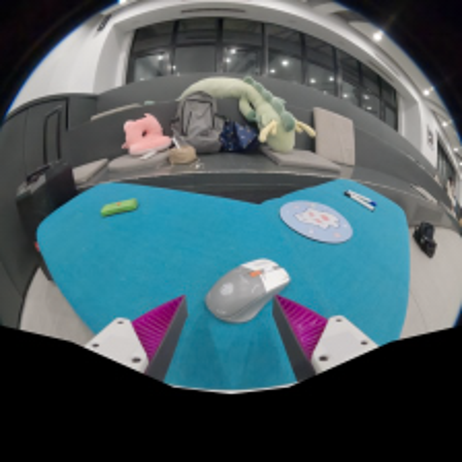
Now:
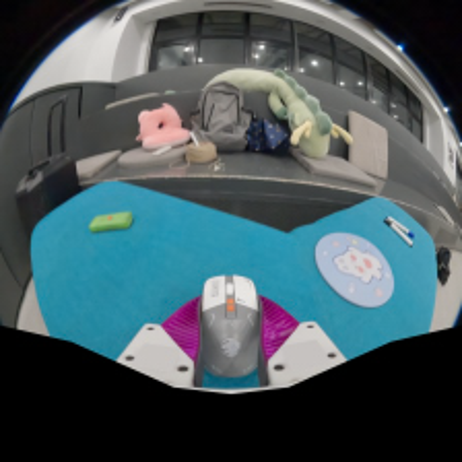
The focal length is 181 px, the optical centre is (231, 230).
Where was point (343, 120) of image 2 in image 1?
[308, 117]
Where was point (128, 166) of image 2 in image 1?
[119, 169]
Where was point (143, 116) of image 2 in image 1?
[128, 125]
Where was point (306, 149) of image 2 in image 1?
[274, 145]
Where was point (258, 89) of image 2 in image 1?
[230, 96]
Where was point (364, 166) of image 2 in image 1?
[330, 155]
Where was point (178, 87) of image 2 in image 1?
[156, 98]
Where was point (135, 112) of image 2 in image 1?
[120, 122]
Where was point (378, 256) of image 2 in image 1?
[335, 214]
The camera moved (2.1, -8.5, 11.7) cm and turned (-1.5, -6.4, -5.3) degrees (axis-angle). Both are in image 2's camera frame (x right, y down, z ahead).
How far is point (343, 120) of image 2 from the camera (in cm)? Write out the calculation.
Same point in image 1: (308, 117)
Lens distortion: too large to triangulate
Estimated depth ≈ 92.9 cm
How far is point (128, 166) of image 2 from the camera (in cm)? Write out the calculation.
Same point in image 1: (119, 169)
Lens distortion: too large to triangulate
Estimated depth ≈ 73.3 cm
